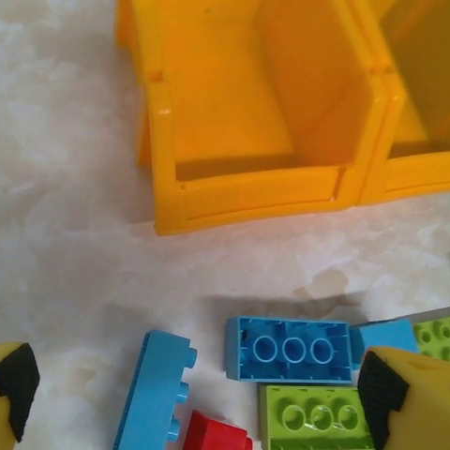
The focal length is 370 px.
**Question:** In pixel coordinates, is x of the blue lego at 148,422 minus x of the lime green lego at 303,417 positive or negative?
**Answer:** negative

**Question:** Looking from the camera, on which side of the lime green lego at 303,417 would you fail to find the blue lego at 148,422, left or right?
**Answer:** right

**Question:** If a printer prints this photo starting from its top edge, which of the blue brick at 388,333 or the blue lego at 148,422 gets printed first?
**Answer:** the blue brick

